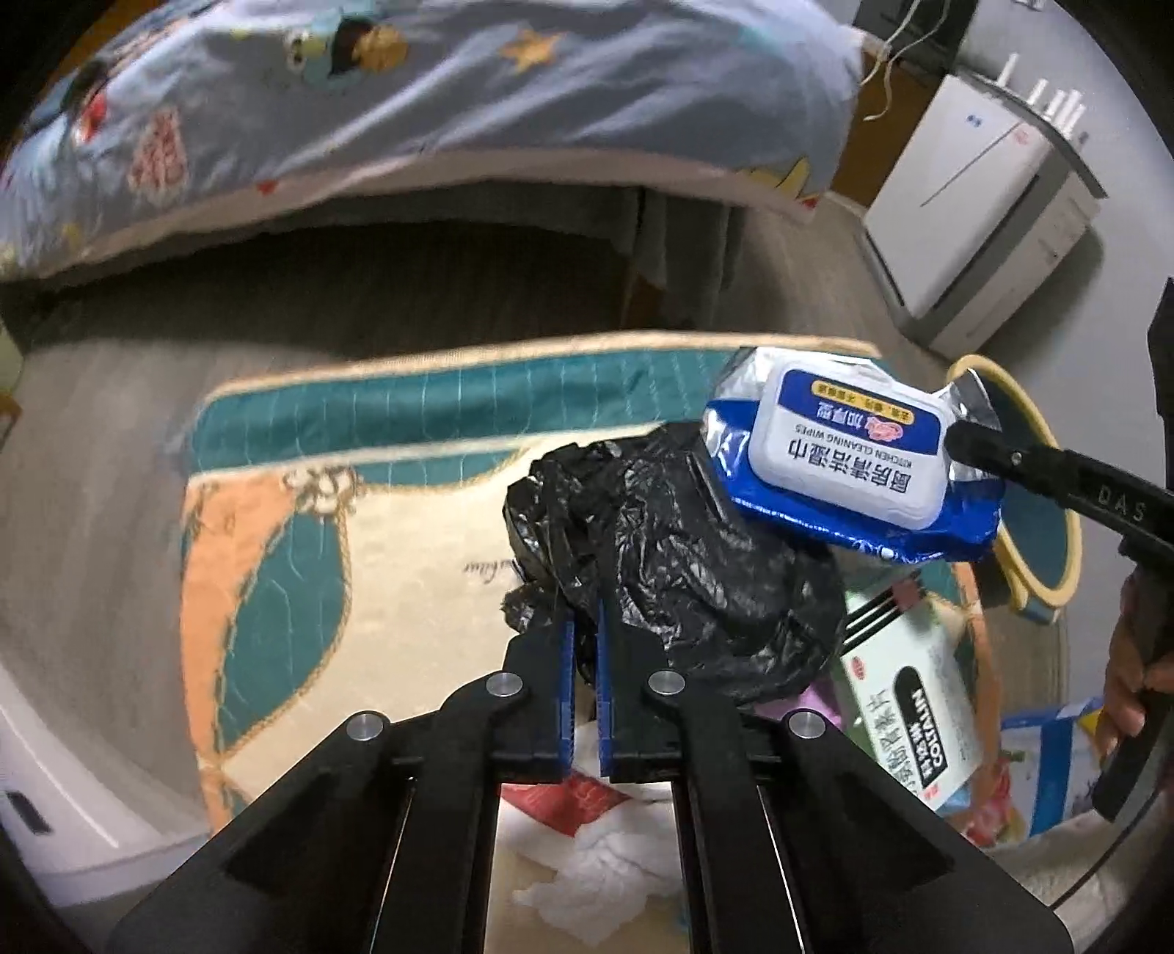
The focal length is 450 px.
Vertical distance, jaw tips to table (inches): 3
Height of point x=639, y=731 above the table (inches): 5
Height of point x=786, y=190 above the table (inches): 3
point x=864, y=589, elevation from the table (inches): 2
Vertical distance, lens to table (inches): 8
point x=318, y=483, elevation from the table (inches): 0
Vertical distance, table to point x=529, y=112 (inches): 3
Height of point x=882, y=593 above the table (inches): 2
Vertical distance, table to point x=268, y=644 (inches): 0
